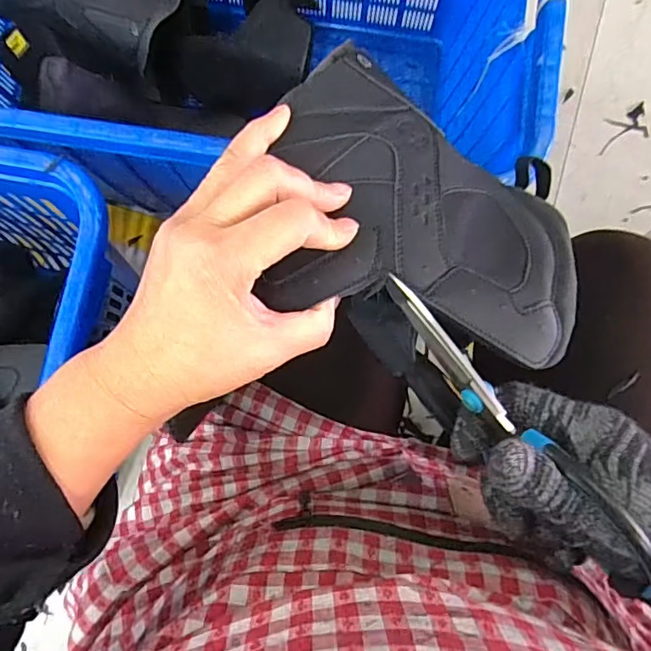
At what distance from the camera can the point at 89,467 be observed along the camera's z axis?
0.807 feet

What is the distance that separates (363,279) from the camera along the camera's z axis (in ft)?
0.899

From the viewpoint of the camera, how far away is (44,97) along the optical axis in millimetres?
631

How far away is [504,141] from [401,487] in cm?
41.9

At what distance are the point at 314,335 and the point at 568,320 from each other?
5.41 inches

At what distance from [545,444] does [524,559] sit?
0.085 meters

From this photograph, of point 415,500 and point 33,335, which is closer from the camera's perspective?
point 415,500

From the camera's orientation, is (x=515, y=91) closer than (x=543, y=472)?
No

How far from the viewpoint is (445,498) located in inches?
13.37

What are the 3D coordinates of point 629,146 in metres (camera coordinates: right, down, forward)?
(0.537, -0.316, 0.934)

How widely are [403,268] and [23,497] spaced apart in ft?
0.676

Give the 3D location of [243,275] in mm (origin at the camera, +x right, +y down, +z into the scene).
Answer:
(-37, -22, 236)

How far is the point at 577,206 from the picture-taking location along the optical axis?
3.027ft

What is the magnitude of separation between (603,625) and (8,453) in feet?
1.009

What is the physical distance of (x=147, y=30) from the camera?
663mm

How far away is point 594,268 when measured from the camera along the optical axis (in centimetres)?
41.5

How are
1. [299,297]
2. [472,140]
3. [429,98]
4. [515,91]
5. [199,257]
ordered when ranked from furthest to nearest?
[429,98], [472,140], [515,91], [299,297], [199,257]

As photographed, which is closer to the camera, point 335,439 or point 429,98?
point 335,439

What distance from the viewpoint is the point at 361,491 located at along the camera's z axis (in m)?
0.344

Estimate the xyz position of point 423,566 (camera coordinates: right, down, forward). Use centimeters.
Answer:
(5.2, 12.7, 28.0)

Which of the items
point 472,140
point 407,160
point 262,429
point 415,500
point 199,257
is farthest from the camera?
point 472,140

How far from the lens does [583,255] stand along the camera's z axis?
41.7cm

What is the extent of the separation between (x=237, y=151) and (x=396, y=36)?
795 mm
